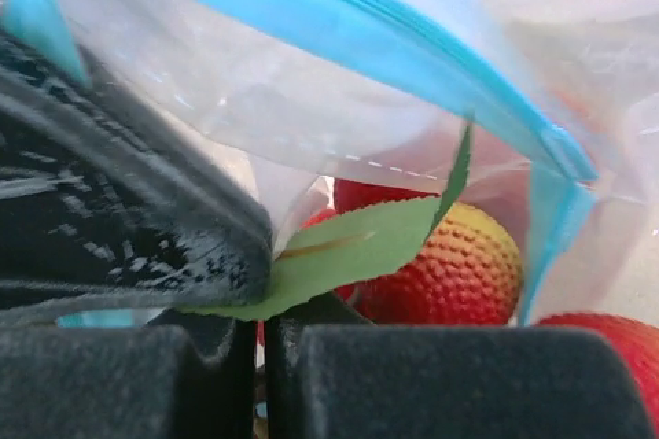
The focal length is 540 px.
<question>What's the lateral misalignment of the green leaf located at column 305, row 273 relative to the jaws? I need it in cm. A rough figure will do. Spell it out.</question>
<answer>Right one centimetre</answer>
<question>Estimate depth: the green leaf located at column 305, row 273. I need it in cm. A rough figure will do. Spell it out.</question>
<answer>Ten centimetres</answer>
